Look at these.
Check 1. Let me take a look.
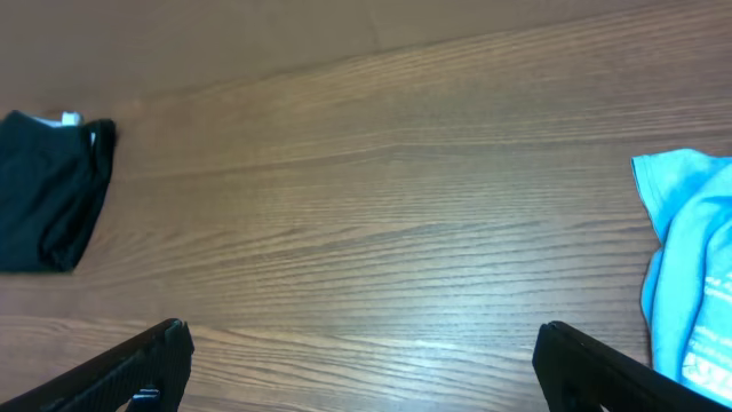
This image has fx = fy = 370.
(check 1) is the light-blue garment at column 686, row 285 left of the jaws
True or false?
False.
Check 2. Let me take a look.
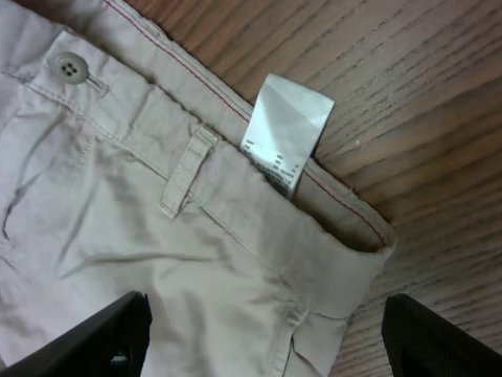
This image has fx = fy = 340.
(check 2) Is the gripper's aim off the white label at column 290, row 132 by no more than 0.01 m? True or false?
False.
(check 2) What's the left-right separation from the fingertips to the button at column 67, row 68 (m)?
left 0.107
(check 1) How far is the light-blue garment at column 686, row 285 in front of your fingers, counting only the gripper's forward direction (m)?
0.166
